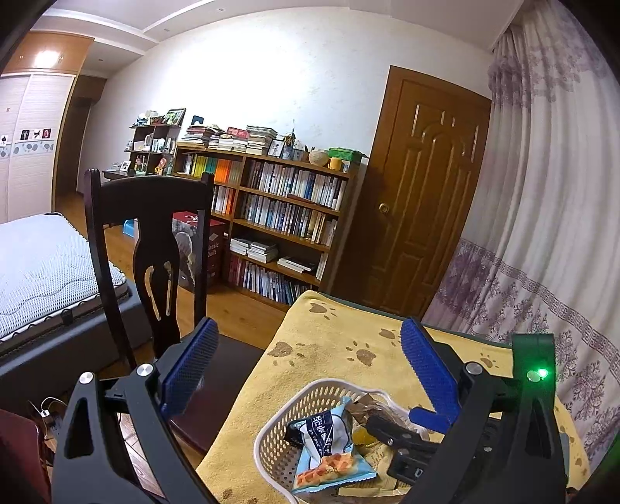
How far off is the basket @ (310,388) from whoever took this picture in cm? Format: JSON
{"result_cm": 24}
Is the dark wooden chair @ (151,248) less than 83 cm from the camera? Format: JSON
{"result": true}
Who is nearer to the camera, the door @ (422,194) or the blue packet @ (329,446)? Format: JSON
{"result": "blue packet"}
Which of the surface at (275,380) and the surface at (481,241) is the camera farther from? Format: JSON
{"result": "surface at (481,241)"}
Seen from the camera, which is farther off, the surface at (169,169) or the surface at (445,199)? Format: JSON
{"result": "surface at (169,169)"}
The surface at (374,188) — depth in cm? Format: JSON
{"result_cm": 165}
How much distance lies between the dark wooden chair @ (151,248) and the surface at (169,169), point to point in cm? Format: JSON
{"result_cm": 198}
